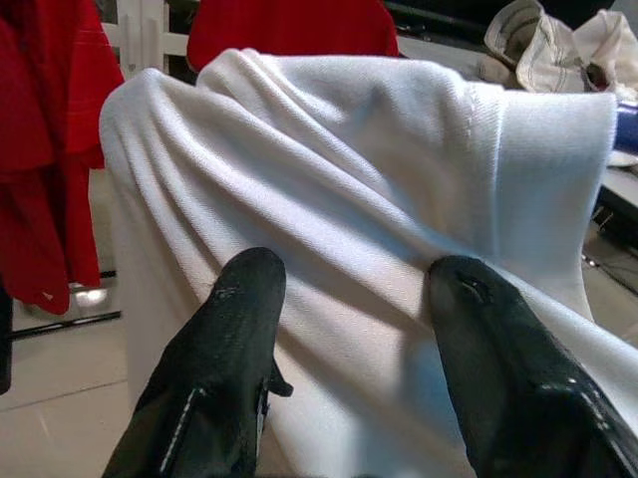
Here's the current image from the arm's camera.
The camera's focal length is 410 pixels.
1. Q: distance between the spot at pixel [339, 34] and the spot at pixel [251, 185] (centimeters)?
81.3cm.
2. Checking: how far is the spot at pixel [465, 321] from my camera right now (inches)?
3.0in.
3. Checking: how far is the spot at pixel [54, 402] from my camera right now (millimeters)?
821mm.
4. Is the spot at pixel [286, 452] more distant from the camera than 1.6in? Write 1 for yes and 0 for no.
1
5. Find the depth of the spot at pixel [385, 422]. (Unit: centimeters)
9.5cm.
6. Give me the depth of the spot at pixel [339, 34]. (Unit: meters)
0.814m.
